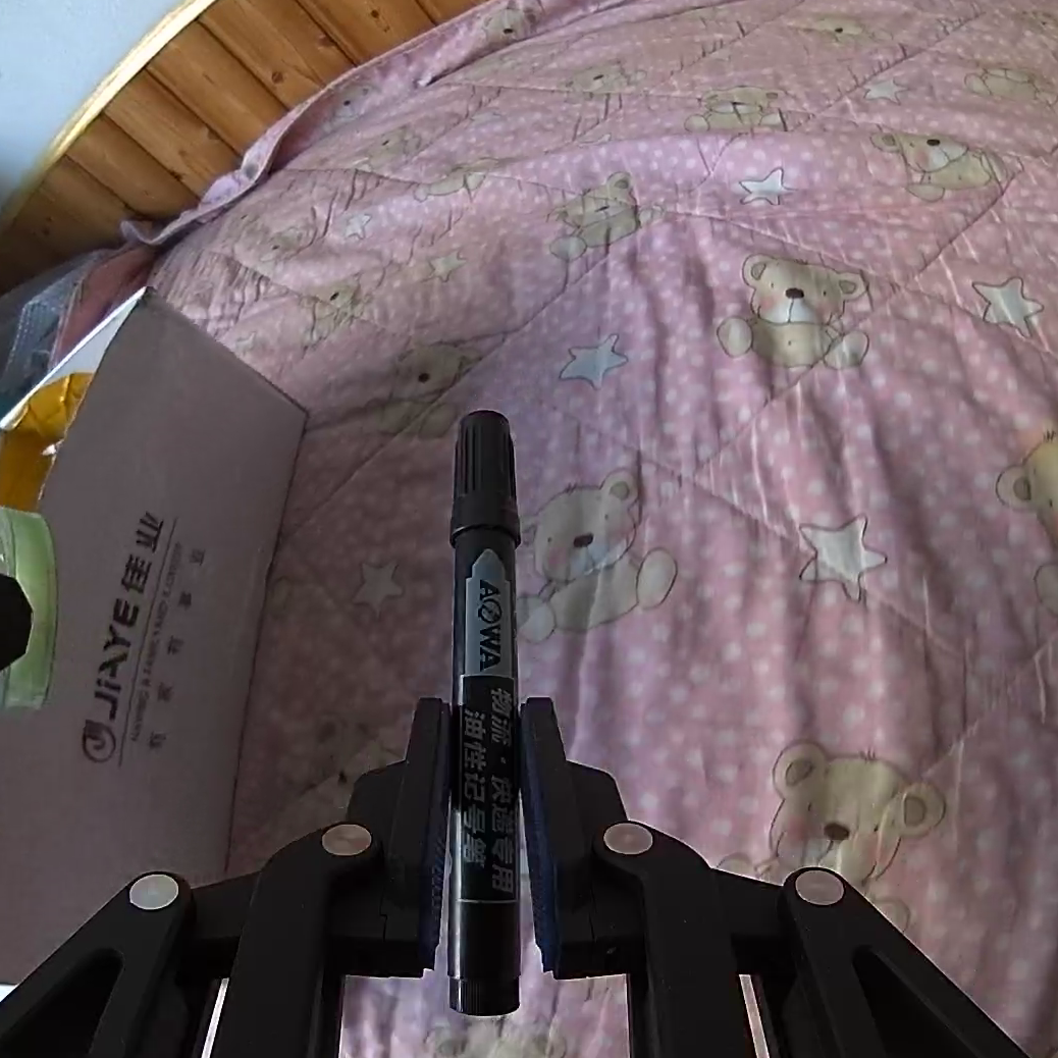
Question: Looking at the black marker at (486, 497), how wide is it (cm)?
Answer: 1.2 centimeters

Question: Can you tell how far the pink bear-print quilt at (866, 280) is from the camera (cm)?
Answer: 19.2 centimeters

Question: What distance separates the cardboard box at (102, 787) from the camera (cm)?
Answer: 20.1 centimeters

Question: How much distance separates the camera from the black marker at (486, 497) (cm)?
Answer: 14.0 centimeters

